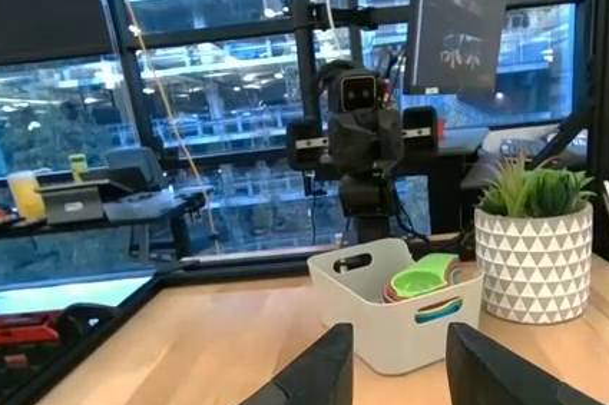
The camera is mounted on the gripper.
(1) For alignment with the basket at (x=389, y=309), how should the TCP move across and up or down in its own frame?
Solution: 2.0 cm right / 13.6 cm down
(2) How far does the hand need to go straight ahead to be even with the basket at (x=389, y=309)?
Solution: 29.4 cm
